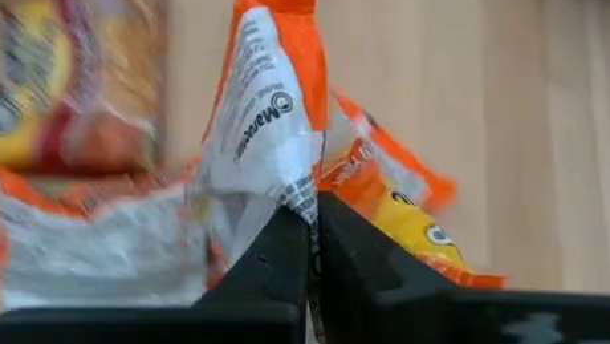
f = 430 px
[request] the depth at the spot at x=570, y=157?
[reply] ~31.6 cm
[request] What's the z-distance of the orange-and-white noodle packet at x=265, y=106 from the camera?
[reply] ~10.7 cm
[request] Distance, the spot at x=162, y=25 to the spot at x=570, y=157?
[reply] ~30.1 cm
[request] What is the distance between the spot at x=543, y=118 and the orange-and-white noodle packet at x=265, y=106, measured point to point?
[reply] ~28.0 cm
